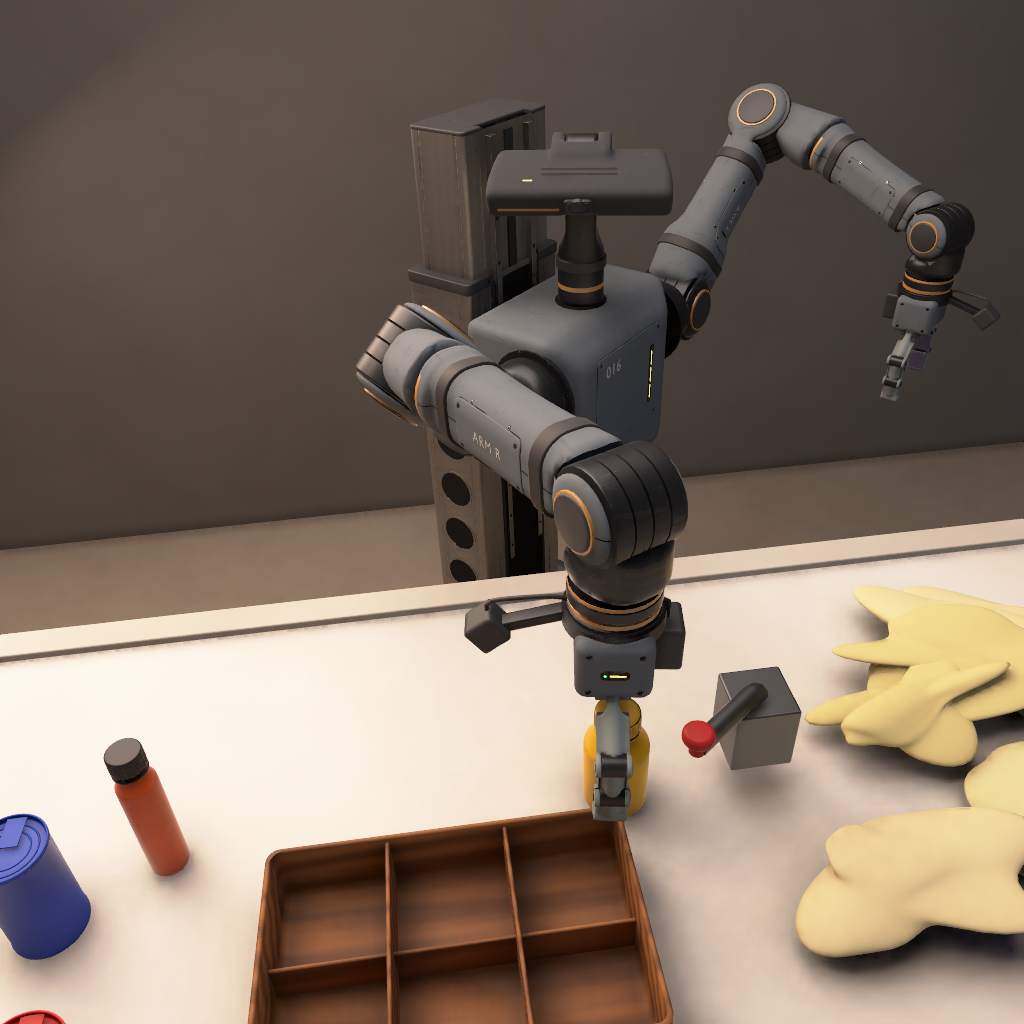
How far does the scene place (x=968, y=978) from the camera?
610 mm

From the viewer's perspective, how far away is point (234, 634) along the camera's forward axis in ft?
2.997

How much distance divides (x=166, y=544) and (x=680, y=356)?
4.588 ft

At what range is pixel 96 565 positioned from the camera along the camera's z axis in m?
2.254

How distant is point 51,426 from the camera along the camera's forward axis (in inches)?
84.29

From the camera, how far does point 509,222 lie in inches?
47.28

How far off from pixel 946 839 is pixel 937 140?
1859mm

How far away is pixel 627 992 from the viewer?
60.7 centimetres

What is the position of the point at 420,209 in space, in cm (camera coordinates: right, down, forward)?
(-12.0, -39.8, 117.9)

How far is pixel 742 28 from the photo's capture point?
6.009 feet

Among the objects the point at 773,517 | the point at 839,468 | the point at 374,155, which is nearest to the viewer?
the point at 374,155

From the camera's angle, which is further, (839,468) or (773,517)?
(839,468)

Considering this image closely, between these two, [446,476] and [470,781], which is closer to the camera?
[470,781]

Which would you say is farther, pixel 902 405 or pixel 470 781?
pixel 902 405

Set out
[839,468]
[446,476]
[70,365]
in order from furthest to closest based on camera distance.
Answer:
[839,468], [70,365], [446,476]

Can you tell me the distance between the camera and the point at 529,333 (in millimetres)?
1119

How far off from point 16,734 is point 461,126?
830 millimetres

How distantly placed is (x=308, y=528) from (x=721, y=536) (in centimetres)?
106.3

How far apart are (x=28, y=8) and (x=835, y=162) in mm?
1471

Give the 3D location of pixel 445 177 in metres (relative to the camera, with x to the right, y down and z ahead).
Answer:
(-0.083, -0.420, 1.126)

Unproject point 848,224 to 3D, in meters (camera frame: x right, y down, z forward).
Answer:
(0.790, -0.675, 2.105)

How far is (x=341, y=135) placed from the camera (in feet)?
6.072

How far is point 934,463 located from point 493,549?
1590mm
